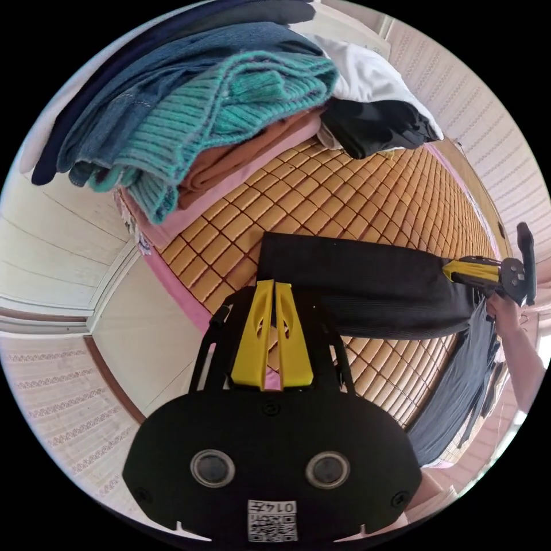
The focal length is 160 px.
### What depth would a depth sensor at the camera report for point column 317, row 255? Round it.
Looks like 21 centimetres.

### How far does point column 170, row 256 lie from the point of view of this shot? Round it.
About 21 centimetres from the camera.

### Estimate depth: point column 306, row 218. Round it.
Its depth is about 23 centimetres.

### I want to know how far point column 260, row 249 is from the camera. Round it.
That's 22 centimetres.

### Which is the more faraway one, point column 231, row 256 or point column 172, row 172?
Farther: point column 231, row 256

